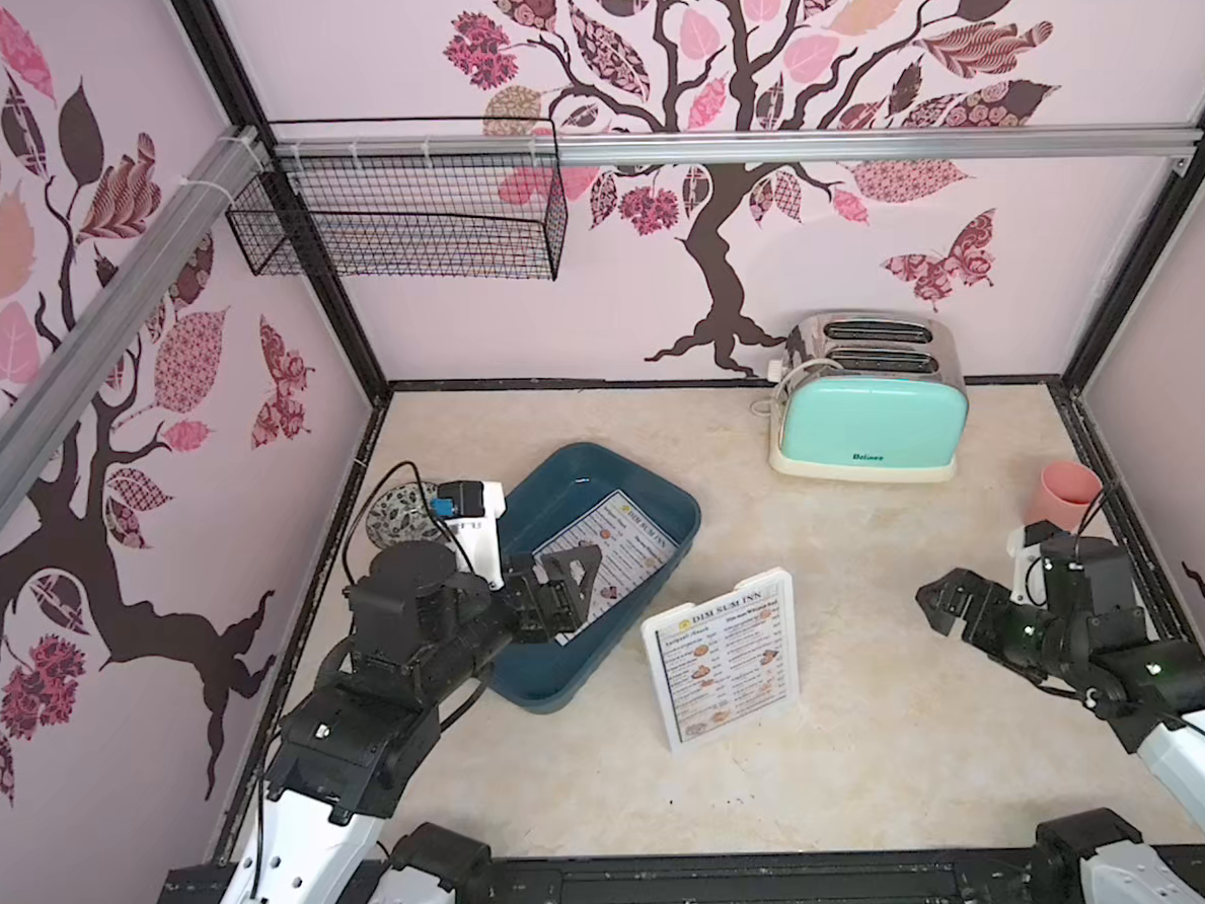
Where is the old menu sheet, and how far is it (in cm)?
(724, 664), 80.3 cm
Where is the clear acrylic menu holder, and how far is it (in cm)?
(730, 662), 80.3 cm
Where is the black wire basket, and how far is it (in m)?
(485, 197), 0.964 m
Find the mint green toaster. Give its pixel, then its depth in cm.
(864, 394), 99.4 cm
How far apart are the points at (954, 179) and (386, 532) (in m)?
0.927
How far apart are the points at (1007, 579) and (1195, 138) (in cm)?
66.4
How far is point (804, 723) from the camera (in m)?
0.877
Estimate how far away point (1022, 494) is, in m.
1.113
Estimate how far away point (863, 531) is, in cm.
105.4
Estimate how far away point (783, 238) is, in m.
1.088
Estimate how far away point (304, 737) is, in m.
0.468
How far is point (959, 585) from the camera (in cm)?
71.2
